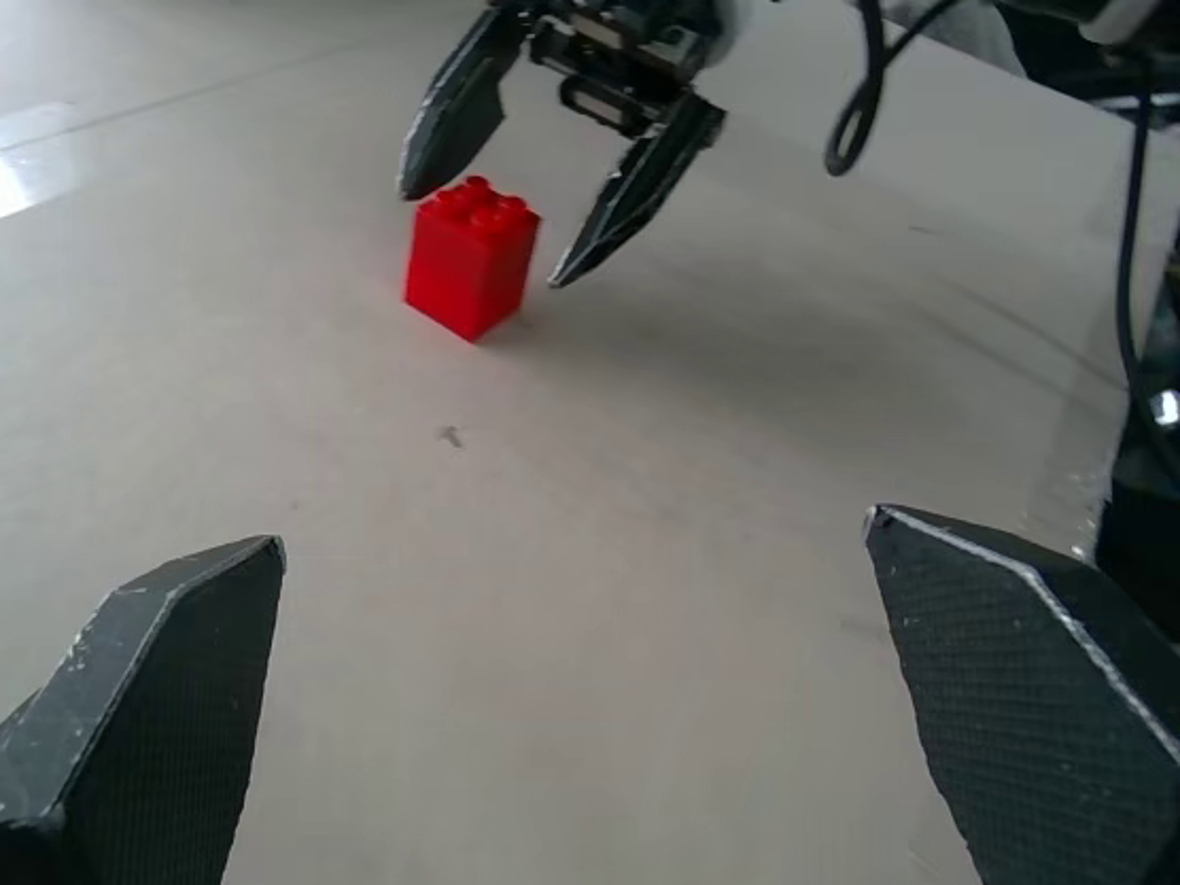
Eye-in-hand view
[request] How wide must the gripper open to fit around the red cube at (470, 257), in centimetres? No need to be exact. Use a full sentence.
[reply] The red cube at (470, 257) is roughly 4cm across.
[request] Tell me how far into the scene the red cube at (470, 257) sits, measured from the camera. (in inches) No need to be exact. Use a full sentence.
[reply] The estimated depth of the red cube at (470, 257) from the camera is 10in.
